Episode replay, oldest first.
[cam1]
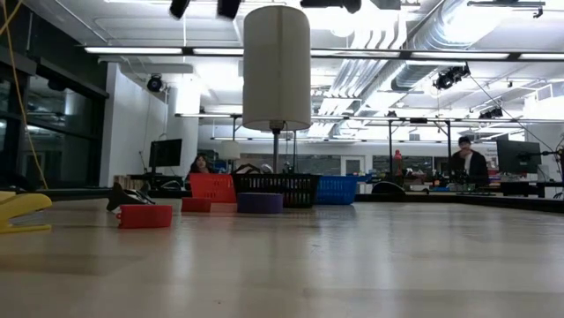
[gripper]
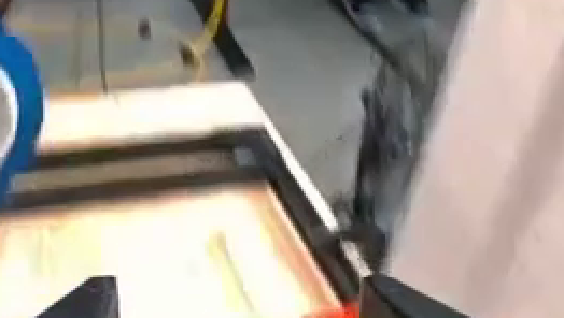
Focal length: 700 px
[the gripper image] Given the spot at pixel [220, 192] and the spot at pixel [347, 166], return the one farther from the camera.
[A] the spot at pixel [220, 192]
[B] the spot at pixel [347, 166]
B

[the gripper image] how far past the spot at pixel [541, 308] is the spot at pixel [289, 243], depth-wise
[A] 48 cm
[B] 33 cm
A

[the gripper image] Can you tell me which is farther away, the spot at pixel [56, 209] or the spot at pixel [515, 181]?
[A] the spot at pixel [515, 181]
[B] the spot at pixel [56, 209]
B

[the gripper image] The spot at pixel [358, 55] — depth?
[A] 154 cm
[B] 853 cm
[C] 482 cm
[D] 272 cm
D

